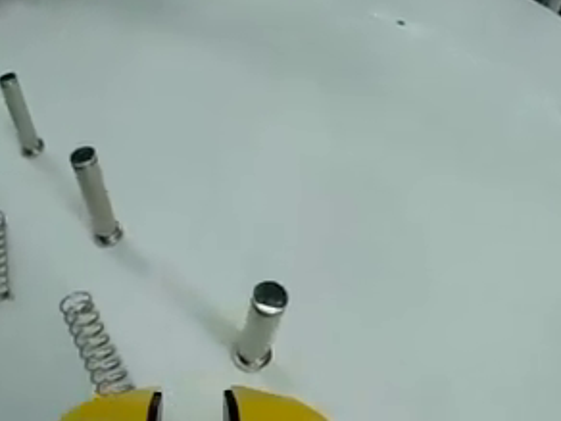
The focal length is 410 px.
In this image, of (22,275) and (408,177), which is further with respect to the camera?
(408,177)

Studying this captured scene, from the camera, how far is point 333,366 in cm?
17.2

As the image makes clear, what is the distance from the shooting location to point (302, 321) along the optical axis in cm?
18.3

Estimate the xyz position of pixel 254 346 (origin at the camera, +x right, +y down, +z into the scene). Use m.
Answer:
(-0.008, 0.052, 0.151)

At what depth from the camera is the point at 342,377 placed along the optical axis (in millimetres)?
169

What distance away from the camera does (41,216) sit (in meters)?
0.197

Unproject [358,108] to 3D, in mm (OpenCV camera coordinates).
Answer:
(61, -76, 300)

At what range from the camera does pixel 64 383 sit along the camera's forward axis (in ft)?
0.474

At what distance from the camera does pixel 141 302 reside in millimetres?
176

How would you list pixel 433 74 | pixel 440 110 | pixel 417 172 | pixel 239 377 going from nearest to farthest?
pixel 239 377 → pixel 417 172 → pixel 440 110 → pixel 433 74

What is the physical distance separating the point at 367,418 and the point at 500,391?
77mm

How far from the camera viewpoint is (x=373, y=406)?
16.2 centimetres

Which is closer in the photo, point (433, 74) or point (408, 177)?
point (408, 177)

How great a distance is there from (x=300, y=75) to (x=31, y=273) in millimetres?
247

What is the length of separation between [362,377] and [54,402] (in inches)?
5.29

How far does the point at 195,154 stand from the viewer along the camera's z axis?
0.244 m

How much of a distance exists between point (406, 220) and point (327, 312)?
0.080 meters

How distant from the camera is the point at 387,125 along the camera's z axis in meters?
0.291

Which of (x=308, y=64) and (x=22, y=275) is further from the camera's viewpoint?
(x=308, y=64)

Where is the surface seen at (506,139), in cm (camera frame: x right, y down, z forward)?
(20.1, -6.0, 31.4)

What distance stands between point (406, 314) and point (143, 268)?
133mm

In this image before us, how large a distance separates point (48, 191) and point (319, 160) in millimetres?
167

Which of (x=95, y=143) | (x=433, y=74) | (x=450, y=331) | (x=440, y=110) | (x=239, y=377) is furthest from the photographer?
(x=433, y=74)
